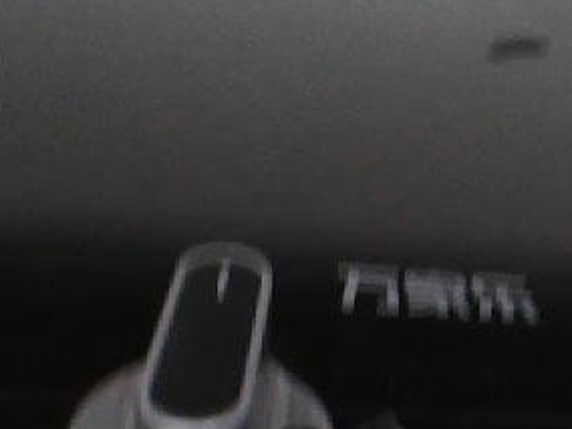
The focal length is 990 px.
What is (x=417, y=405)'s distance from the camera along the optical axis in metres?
0.201

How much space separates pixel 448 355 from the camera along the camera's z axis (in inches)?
8.47

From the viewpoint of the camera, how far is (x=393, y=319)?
22.5cm

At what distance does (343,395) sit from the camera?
0.201 meters

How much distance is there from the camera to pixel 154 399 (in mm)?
138

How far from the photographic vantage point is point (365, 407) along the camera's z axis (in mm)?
199

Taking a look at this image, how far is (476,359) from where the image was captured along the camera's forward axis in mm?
215

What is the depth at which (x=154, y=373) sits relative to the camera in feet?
0.466

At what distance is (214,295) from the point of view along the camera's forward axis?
6.29 inches
